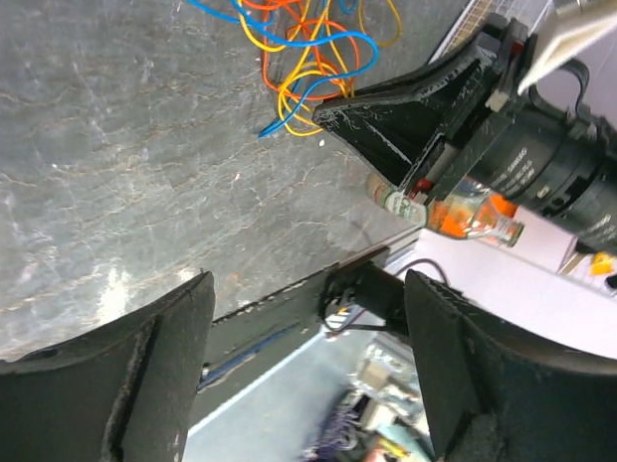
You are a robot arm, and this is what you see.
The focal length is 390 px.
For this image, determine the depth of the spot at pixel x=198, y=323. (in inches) about 5.0 in
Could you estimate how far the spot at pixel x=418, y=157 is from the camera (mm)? about 232 mm
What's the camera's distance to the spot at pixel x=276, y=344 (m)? about 0.429 m
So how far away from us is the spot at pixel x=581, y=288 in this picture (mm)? about 669 mm
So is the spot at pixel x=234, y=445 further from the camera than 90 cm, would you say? nope
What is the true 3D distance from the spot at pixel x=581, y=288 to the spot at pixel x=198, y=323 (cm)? about 74.9 cm
